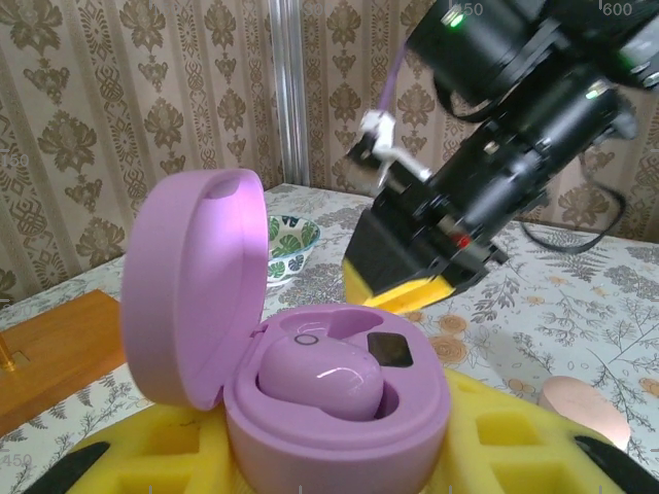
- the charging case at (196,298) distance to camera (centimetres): 7.1
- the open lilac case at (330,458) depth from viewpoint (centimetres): 5.3
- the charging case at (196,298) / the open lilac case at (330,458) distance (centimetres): 3.6
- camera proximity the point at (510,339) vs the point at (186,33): point at (510,339)
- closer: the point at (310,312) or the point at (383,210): point at (310,312)
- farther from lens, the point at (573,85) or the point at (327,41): point at (327,41)
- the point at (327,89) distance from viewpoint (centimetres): 76.9
